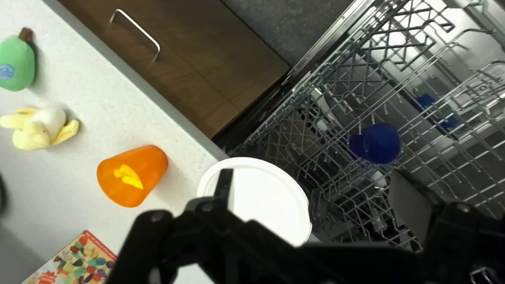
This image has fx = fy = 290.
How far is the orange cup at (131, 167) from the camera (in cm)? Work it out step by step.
Actual size ≈ 7.1 cm
Edges: (125, 151), (144, 198)
Size in pixels = √((144 − 125)² + (198 − 151)²) = 51 px
Depth = focal length × actual size / size in pixels = 290 × 7.1 / 51 = 40.4 cm
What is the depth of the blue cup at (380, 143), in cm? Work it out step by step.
Actual size ≈ 8.5 cm
Edges: (356, 154), (399, 135)
Size in pixels = √((399 − 356)² + (154 − 135)²) = 47 px
Depth = focal length × actual size / size in pixels = 290 × 8.5 / 47 = 52.4 cm
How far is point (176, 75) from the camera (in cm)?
54.5
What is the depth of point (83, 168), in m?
0.541
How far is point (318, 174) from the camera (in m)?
0.737
